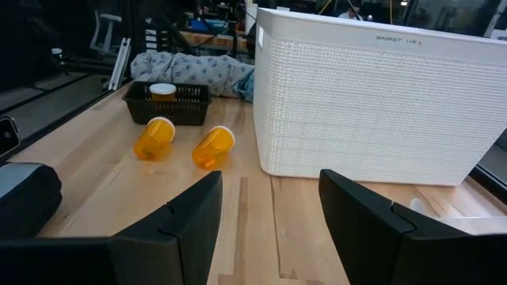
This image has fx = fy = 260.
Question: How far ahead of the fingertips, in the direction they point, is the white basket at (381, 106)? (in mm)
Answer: I'd say 225 millimetres.

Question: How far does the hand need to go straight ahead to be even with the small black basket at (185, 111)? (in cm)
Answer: Approximately 37.4 centimetres.

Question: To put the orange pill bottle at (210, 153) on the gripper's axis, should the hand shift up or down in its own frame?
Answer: In the end effector's frame, the vertical direction toward the orange pill bottle at (210, 153) is down.

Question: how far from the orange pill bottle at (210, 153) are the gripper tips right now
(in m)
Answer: Roughly 0.277 metres.

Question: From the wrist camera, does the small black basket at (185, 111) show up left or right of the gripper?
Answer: For the small black basket at (185, 111), it's left.

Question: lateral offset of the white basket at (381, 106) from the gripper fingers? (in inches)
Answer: Roughly 6.0 inches to the right for the white basket at (381, 106).

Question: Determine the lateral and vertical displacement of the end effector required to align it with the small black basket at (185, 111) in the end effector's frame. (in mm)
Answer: In the tool frame, pointing the fingers straight at the small black basket at (185, 111) calls for a shift of 134 millimetres to the left and 58 millimetres down.

